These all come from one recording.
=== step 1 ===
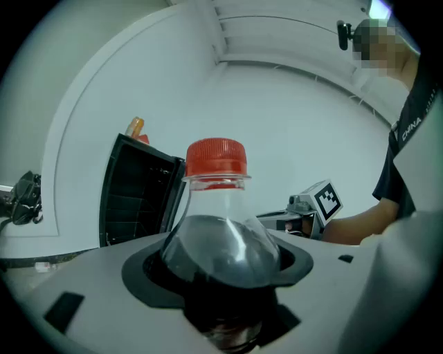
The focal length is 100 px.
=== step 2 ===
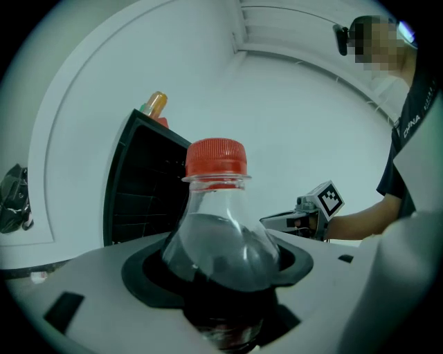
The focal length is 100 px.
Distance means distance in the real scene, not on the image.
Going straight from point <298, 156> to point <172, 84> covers 1.096 m.
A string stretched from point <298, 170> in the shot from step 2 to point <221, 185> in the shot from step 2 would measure 0.811 m.
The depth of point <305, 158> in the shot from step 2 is 0.651 m.
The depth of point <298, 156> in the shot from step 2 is 0.675 m.
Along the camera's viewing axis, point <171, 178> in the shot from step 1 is 0.650 m out.
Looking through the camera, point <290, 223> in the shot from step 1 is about 0.164 m away.
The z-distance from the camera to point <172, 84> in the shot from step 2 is 0.597 m.
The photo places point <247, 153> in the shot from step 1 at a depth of 0.851 m.
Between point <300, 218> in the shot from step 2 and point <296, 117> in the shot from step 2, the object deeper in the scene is point <296, 117> in the shot from step 2.
